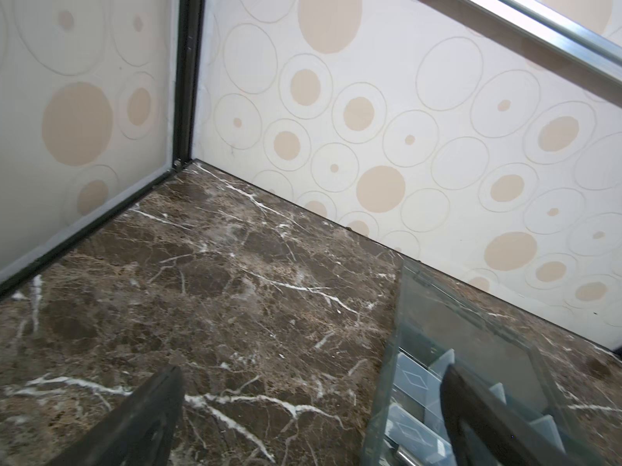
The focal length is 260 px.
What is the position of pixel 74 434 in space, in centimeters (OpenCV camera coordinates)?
(-19.7, 15.7, 21.8)

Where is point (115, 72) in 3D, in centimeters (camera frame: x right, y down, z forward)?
(-27.6, -21.2, 36.8)

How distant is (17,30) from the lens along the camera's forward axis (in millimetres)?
248

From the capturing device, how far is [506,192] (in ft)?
1.776

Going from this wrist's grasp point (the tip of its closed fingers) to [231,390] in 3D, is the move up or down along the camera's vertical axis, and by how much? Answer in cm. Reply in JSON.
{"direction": "down", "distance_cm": 10.9}

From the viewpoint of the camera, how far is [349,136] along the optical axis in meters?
0.533

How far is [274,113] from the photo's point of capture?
1.744 ft

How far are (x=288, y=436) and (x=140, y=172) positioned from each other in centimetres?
49.1

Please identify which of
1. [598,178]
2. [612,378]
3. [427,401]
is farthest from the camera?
[612,378]

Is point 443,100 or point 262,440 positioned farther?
point 443,100

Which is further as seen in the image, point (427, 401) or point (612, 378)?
point (612, 378)

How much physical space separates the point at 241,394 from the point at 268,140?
448 millimetres

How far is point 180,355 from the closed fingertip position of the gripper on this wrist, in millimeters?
254

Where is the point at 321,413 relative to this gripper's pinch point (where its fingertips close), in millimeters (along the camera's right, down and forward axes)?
(13, 143, 207)

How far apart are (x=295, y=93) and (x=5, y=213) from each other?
44.6 centimetres

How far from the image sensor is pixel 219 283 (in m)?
0.372

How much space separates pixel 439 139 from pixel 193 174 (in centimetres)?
49.1

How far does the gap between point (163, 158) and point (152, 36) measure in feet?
0.705

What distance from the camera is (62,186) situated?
0.355 m

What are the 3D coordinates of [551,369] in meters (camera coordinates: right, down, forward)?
(0.472, 0.250, 0.513)

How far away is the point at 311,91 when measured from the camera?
500 millimetres

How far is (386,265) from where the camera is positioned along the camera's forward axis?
0.555 meters

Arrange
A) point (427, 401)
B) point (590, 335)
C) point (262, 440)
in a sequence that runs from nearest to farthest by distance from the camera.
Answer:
point (262, 440) → point (427, 401) → point (590, 335)

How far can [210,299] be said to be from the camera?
351mm

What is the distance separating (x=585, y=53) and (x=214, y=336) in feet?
2.125

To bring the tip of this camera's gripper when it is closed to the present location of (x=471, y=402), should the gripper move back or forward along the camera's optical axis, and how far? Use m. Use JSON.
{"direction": "back", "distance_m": 0.017}
